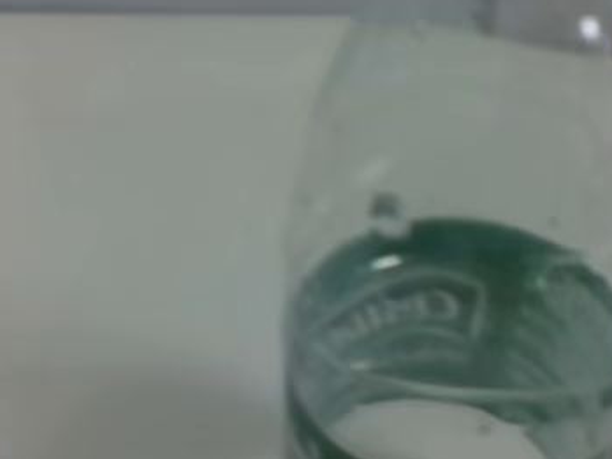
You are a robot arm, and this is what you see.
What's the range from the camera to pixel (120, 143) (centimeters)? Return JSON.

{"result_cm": 32.3}

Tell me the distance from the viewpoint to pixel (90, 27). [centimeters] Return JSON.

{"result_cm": 38.0}

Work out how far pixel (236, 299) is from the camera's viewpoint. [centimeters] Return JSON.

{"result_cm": 26.8}

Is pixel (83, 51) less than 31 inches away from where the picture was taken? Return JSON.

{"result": true}

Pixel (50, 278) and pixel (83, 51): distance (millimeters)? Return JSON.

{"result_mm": 124}

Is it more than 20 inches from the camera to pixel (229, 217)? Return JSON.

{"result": false}

